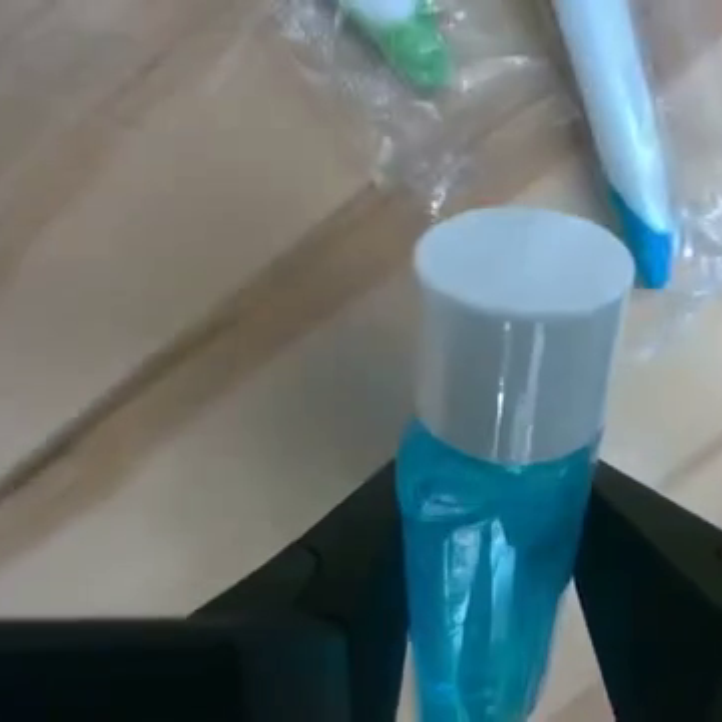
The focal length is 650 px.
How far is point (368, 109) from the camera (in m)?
0.094
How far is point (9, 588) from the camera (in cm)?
10.6
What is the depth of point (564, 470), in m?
0.080
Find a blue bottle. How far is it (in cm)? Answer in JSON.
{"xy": [522, 269], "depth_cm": 7.3}
